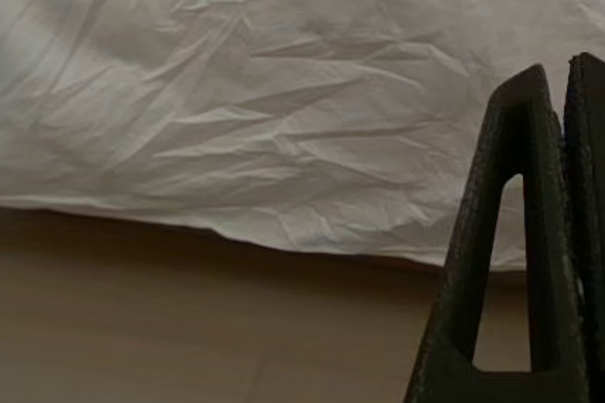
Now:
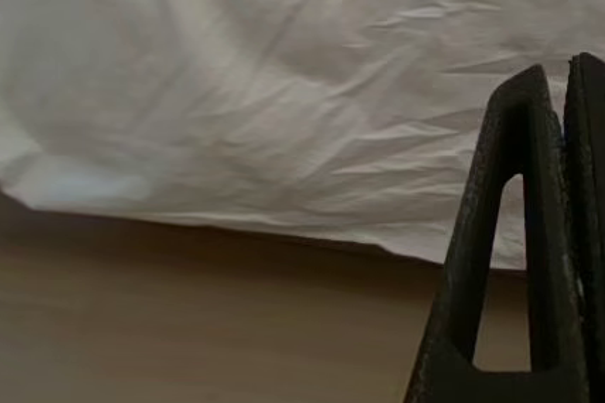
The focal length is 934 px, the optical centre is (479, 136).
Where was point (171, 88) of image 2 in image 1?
out of view
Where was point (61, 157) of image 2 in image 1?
out of view
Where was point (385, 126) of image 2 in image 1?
[201, 110]
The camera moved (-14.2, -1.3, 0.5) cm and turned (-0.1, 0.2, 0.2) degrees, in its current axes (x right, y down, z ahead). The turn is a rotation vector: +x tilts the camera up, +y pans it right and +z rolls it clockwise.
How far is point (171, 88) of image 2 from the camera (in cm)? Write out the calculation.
Same point in image 1: out of view, so can't triangulate
Estimated depth ≈ 68.9 cm
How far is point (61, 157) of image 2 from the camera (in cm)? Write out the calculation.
Same point in image 1: out of view, so can't triangulate
Estimated depth ≈ 75.4 cm
